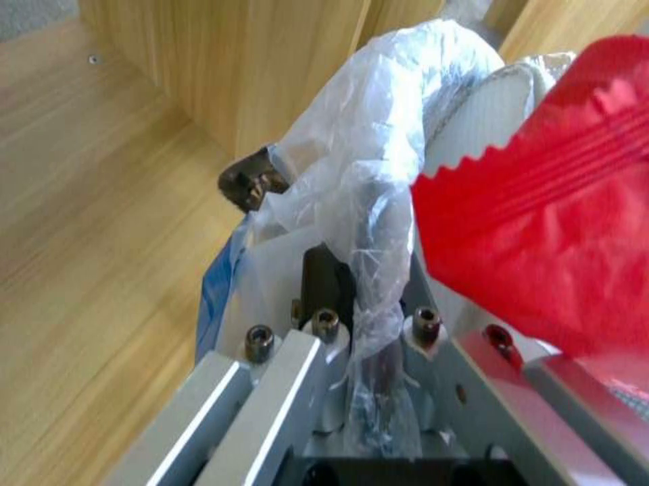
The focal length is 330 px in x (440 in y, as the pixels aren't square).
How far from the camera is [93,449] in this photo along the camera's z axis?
0.896 feet

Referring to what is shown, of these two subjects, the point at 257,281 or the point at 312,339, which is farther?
the point at 257,281

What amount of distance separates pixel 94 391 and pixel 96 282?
0.280ft

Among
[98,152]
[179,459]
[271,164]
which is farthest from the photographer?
[98,152]

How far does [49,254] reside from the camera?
13.00 inches

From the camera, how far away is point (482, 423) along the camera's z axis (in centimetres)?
7.7

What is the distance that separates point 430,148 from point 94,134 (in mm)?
420

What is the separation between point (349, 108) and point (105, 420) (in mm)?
293

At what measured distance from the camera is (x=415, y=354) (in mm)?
96

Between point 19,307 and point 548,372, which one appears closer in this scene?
point 548,372

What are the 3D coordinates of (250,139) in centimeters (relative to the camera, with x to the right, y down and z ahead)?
(-9.4, -10.3, 42.3)

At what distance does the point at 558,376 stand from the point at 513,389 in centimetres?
1.3

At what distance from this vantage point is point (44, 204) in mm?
351

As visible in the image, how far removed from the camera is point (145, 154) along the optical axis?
0.414 metres

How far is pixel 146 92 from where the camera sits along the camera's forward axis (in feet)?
1.497

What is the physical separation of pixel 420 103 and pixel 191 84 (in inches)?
14.79

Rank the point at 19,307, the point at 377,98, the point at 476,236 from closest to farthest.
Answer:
the point at 476,236 → the point at 377,98 → the point at 19,307

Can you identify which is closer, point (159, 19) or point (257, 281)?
point (257, 281)

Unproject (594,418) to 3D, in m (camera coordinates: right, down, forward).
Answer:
(0.056, 0.027, 0.067)

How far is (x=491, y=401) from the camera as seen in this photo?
7.3cm

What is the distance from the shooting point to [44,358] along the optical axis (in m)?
0.291

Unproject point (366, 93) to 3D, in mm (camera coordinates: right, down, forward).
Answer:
(17, -45, 130)

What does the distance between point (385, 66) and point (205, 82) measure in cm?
34.5
